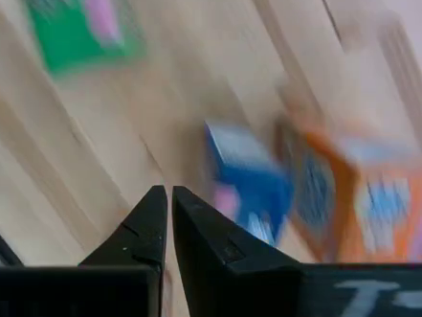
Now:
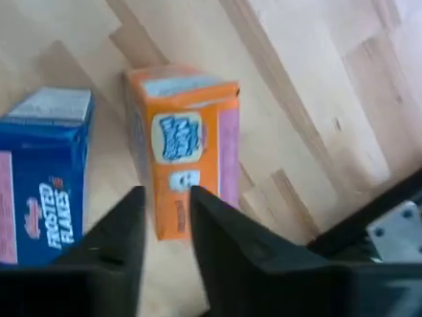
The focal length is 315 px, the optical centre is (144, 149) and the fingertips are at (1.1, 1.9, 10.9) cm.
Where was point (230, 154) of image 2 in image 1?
out of view
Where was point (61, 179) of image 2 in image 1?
[268, 212]
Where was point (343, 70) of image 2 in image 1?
out of view
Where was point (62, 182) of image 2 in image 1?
[268, 215]
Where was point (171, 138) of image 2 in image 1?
[378, 200]
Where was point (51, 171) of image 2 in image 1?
[262, 205]
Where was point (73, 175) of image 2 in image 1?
[280, 211]
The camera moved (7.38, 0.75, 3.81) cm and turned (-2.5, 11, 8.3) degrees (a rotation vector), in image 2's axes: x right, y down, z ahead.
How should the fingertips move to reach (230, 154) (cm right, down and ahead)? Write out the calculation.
Match in image 1: out of view, so can't triangulate
Estimated depth ~ 14.4 cm
Right of the camera = (x - centre x) * depth / focal length = (230 - 144) * 14.4 / 315 = 3.9 cm
Down from the camera = (y - centre y) * depth / focal length = (154 - 149) * 14.4 / 315 = 0.2 cm
Offset = (right, down, depth) - fingertips = (3.9, 0.2, 14.4) - (1.1, 1.9, 10.9) = (2.8, -1.7, 3.5) cm
Between the fingers? no
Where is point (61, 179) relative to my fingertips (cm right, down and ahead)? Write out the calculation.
Match in image 1: (268, 212)
Lens distortion: small
Corrected for the turn = (268, 212) rotated by (2.5, -11, -8.3) degrees = (208, 182)
Disparity in x = 208 - 61 = 147 px
Pixels from centre = 208 - 144 = 64 px
Depth = (focal length * move right - pixels from centre * move ahead) / disparity = (315 * 7.38 - 64 * 3.81) / 147 = (2324.7 - 243.84) / 147 = 2080.86 / 147 = 14.2 cm
Right of the camera = (x - centre x) * depth / focal length = (61 - 144) * 14.2 / 315 = -3.7 cm
Down from the camera = (y - centre y) * depth / focal length = (179 - 149) * 14.2 / 315 = 1.4 cm
Offset = (right, down, depth) - fingertips = (-3.7, 1.4, 14.2) - (1.1, 1.9, 10.9) = (-4.8, -0.5, 3.3) cm
Between the fingers? no
